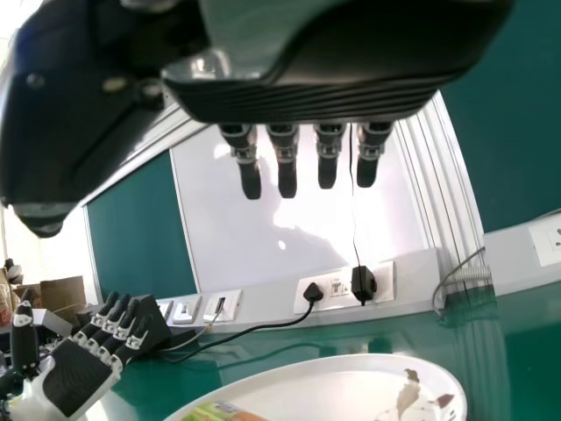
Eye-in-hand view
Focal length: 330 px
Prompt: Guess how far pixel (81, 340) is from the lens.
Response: 0.301 m

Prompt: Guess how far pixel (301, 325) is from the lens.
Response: 0.652 m

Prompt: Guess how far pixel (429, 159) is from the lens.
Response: 0.622 m

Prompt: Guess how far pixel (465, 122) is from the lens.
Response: 0.581 m

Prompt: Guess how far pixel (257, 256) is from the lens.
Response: 0.822 m

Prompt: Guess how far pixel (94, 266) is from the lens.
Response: 1.248 m

